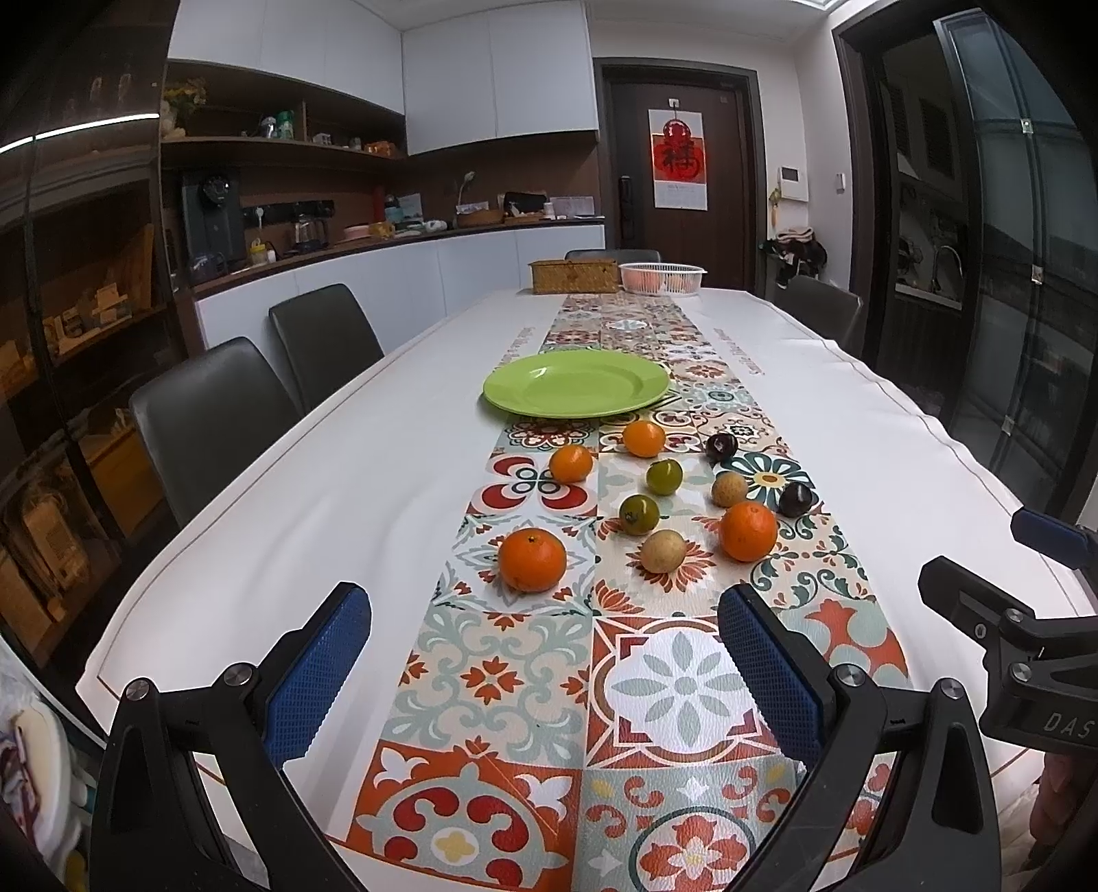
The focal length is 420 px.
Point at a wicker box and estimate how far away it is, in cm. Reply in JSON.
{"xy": [574, 275], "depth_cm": 114.5}
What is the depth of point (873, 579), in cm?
21.6
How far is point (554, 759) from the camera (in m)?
0.157
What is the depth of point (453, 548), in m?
0.286
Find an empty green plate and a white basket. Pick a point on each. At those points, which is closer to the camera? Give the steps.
Empty green plate: at (577, 385), depth ≈ 51.2 cm
White basket: at (663, 278), depth ≈ 106.3 cm
Comparison: 51.2 < 106.3
Closer: empty green plate
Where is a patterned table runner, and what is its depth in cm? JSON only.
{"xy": [680, 694], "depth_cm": 18.0}
